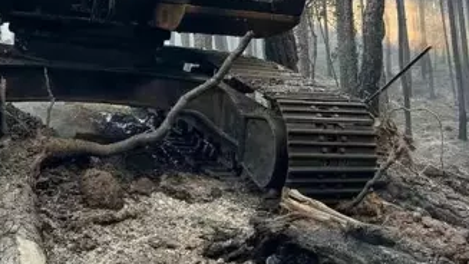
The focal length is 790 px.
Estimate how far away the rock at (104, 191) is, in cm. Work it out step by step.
Opposite edges: (79, 189), (124, 189)
True span ≈ 29.2 cm
Span in pixels = 124 - 79 = 45 px
Distance from the camera = focal length · true span / span in pixels = 790 · 29.2 / 45 = 512.6 cm
